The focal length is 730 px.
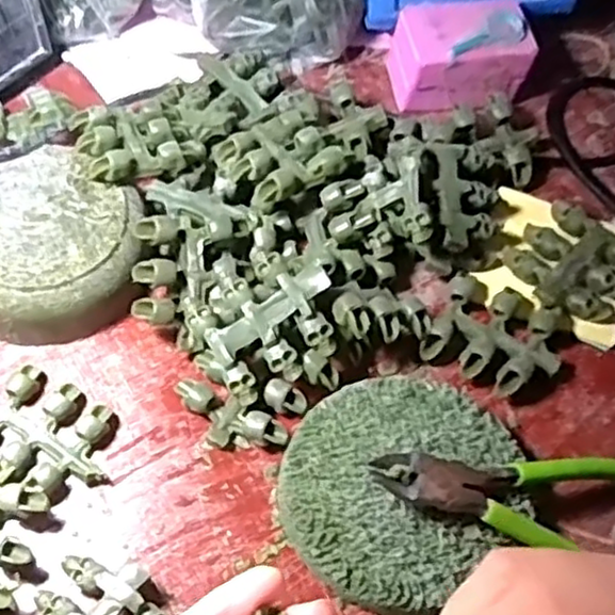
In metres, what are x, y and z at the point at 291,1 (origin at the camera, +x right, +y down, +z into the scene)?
(-0.014, -0.166, 0.443)

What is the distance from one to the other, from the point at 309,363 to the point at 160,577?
4.64 inches

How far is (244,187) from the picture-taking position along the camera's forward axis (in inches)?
15.19

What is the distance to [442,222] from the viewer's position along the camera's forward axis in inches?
15.11

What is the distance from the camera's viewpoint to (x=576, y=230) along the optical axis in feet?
1.374

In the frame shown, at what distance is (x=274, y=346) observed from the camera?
0.333 metres

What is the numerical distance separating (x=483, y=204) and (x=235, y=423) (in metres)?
0.173

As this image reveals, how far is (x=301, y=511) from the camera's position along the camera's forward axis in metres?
0.302

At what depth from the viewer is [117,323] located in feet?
1.184

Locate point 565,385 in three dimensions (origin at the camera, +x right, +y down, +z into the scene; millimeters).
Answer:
(121, 42, 375)

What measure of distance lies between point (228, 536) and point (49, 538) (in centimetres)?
8.1

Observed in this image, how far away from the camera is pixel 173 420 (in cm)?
33.7

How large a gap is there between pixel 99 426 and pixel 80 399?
0.023 metres

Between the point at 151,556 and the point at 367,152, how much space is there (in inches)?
9.24

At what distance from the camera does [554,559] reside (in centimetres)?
19.6

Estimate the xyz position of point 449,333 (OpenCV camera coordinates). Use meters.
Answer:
(0.065, 0.016, 0.366)

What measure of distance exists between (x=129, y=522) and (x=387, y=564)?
11.3 cm

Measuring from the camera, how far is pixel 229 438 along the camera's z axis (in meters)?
0.330
